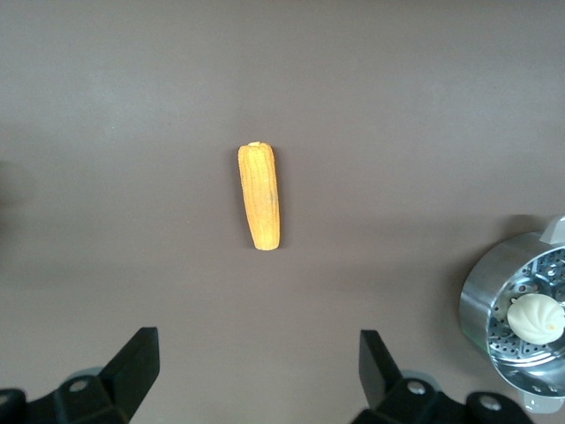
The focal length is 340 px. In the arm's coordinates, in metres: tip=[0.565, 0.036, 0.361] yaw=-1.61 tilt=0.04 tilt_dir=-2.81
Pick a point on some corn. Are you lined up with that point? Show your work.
Corn: at (256, 158)
Where the gripper would land: (271, 220)
Offset right in the image ≈ -0.019 m
Offset up in the image ≈ 0.087 m
Image right, in the arm's axes = (cos(yaw), sin(yaw)) = (cos(-1.61), sin(-1.61)) = (-0.039, -0.999)
Image up, in the arm's axes = (-sin(yaw), cos(yaw)) = (0.999, -0.039)
Move = offset right * image right + offset up * image up = -0.019 * (-0.039, -0.999) + 0.087 * (0.999, -0.039) = (0.088, 0.016) m
Target = tip + move = (0.565, 0.036) + (0.088, 0.016) = (0.653, 0.052) m
Distance to move = sqrt(0.088^2 + 0.016^2) = 0.089 m
Lined up (within 0.02 m)? 0.089 >= 0.02, so no
